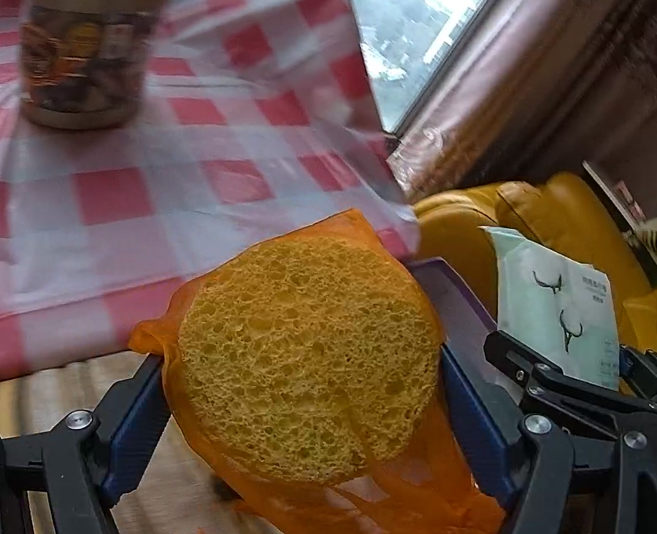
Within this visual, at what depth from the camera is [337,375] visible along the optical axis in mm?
95

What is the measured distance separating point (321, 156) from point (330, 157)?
1.2 centimetres

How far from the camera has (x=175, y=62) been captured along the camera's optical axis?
40.4 cm

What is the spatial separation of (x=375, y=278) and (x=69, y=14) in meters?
0.280

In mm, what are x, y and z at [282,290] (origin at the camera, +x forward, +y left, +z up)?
(107, 13, -7)

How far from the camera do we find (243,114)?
1.292 ft

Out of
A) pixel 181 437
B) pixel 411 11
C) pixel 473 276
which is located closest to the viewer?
pixel 181 437

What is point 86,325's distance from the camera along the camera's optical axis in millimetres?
186

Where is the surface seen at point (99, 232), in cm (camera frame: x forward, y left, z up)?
(22.4, 15.6, 2.2)

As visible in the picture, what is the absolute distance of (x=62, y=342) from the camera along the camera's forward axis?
0.172m

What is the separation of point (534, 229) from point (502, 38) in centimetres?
72.7

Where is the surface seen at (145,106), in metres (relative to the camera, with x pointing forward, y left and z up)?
(0.324, 0.184, 0.160)

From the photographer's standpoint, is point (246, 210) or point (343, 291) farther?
point (246, 210)

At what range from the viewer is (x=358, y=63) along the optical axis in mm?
403

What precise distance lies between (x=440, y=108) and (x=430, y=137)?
0.107 m

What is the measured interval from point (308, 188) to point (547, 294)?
0.243 metres

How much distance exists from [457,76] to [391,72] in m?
0.394

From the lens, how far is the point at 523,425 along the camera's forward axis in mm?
73

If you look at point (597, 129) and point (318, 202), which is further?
point (597, 129)

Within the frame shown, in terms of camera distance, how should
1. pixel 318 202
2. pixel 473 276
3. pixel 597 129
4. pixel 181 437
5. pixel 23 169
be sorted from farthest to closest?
pixel 597 129 > pixel 473 276 > pixel 318 202 > pixel 23 169 > pixel 181 437

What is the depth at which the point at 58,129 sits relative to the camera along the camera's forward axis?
0.829 ft

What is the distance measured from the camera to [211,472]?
14.0 centimetres

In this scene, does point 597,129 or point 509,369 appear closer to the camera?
point 509,369
